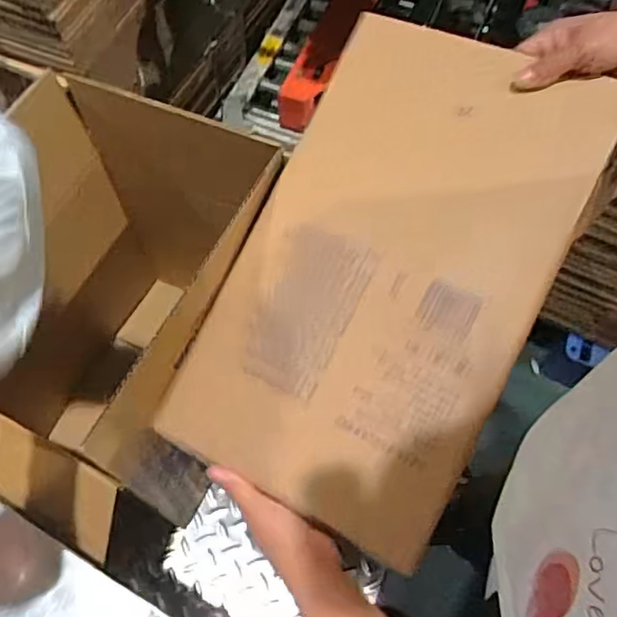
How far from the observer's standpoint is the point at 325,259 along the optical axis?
1.780ft

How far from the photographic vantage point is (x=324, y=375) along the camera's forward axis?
52.4cm

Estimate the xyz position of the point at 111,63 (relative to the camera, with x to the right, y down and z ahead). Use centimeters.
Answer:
(-43.7, -54.3, 130.4)

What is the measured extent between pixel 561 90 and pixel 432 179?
12.7 cm

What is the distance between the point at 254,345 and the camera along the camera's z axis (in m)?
0.540

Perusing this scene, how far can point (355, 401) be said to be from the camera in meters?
0.514

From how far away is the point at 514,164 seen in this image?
20.92 inches

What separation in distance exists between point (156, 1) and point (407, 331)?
1.145 meters

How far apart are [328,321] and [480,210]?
6.54 inches

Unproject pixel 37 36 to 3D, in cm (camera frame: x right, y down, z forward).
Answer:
(-47.6, -47.9, 102.8)

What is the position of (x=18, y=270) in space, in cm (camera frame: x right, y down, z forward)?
(-19.6, -2.6, 38.9)

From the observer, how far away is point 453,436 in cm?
49.3

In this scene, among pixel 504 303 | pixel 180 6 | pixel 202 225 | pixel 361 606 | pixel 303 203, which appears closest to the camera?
pixel 361 606

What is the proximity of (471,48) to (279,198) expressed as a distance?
8.66 inches

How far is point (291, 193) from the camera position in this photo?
1.853ft

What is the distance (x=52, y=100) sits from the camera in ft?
2.136

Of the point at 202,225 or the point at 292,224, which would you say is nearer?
the point at 292,224

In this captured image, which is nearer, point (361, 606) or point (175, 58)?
point (361, 606)

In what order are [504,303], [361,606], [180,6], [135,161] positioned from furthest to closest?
1. [180,6]
2. [135,161]
3. [504,303]
4. [361,606]

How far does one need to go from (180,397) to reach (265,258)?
15.4 cm

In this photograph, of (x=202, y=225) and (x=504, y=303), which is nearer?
(x=504, y=303)

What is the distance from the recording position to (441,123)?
0.554m

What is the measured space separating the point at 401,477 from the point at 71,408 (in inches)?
21.72
